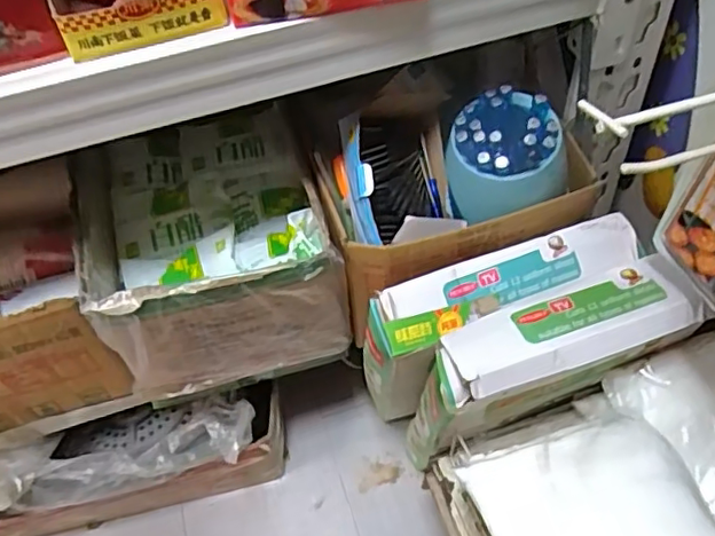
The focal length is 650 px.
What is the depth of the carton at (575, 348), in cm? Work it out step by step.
Edge pixels: (407, 433), (695, 288)
Actual size ≈ 29.9 cm
Apparent size = sqrt((695 - 407)^2 + (433 - 288)^2) = 322 px
Depth = focal length * actual size / apparent size = 650 * 29.9 / 322 = 60.4 cm
